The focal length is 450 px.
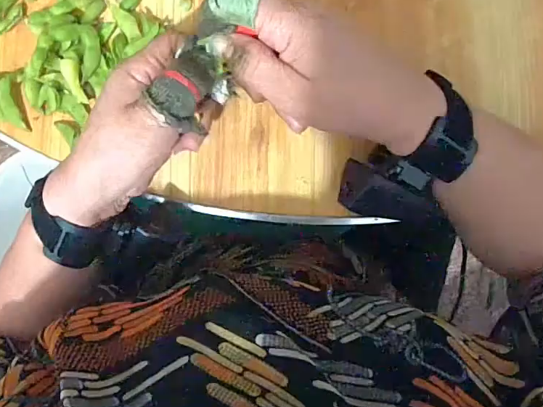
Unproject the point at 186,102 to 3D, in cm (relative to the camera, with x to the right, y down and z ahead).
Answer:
(-4.5, -5.4, 23.1)

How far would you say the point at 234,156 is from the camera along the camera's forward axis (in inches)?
12.61

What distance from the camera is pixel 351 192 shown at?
0.283m

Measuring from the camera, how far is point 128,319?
22.7 cm

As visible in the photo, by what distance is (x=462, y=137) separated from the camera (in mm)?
241

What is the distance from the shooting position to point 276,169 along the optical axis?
0.323m

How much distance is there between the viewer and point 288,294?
26.6cm

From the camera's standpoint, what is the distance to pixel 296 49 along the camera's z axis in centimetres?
21.7

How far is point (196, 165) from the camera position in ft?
1.052

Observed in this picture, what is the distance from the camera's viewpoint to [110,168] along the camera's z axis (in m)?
0.238
